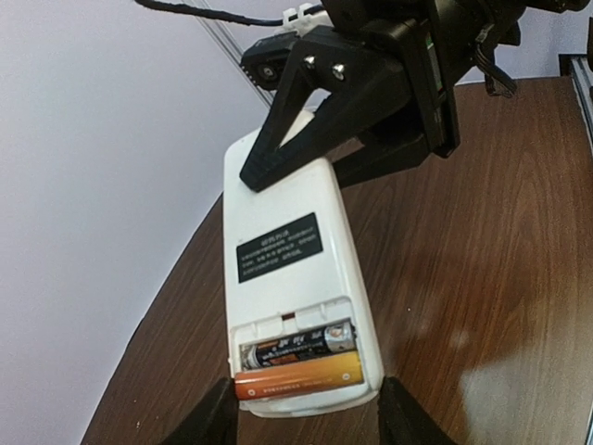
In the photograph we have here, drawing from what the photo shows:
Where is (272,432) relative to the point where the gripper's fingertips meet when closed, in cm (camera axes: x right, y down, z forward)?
(-3.5, 16.2, 19.4)

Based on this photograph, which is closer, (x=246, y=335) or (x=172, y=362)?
(x=246, y=335)

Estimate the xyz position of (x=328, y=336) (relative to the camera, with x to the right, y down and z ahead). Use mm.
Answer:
(8, 33, 94)

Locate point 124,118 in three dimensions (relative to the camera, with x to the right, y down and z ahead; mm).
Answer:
(-374, -236, 546)

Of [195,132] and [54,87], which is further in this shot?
[195,132]

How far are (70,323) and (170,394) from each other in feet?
0.916

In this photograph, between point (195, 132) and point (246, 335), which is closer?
point (246, 335)

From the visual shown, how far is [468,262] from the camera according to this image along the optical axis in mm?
289

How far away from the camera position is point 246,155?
0.475 feet

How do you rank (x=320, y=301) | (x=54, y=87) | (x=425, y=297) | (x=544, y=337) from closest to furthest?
(x=320, y=301), (x=544, y=337), (x=425, y=297), (x=54, y=87)

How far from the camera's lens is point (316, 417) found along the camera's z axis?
27.5 cm

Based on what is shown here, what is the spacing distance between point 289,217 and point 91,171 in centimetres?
58.0

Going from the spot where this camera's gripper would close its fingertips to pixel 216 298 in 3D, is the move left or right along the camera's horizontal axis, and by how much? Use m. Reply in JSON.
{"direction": "left", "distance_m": 0.142}

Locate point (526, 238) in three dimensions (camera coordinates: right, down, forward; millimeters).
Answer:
(227, 7, 263)

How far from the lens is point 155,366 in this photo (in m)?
0.459

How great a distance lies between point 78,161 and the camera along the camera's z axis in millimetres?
485

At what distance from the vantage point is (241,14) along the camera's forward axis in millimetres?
612

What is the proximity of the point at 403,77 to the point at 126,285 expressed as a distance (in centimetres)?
63.9

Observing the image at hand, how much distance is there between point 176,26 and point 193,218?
0.475 m

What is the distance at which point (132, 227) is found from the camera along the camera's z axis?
578mm

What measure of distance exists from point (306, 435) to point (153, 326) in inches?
15.59

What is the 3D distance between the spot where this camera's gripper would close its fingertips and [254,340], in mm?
26

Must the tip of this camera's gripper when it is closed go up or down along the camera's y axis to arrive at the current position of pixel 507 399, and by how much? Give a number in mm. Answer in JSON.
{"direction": "down", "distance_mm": 84}

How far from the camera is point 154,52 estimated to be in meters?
0.571

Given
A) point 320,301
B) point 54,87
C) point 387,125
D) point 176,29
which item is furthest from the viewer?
point 176,29

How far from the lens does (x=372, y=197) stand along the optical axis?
0.426 meters

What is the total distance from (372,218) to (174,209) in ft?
1.468
